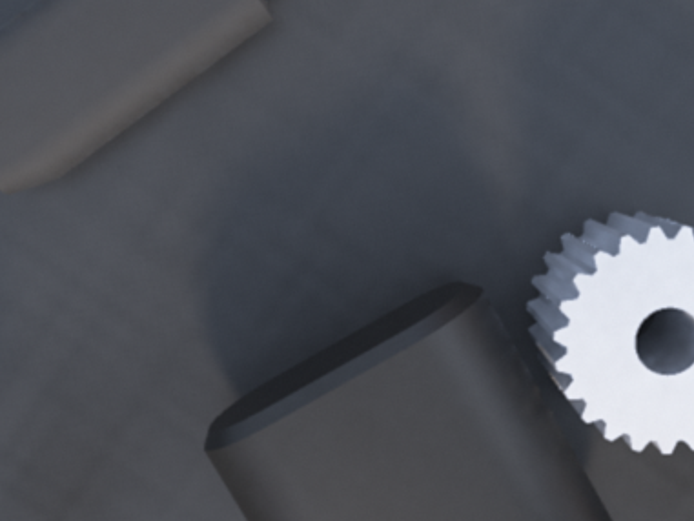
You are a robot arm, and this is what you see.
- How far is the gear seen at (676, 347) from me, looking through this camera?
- Estimated at 14.7 centimeters.
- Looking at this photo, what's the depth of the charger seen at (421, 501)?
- Looks like 14.2 centimeters.
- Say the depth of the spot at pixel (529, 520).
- Roughly 14.2 centimeters.
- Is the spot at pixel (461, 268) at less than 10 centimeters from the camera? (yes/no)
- no
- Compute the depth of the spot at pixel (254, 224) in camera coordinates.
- 16.1 centimeters, roughly.
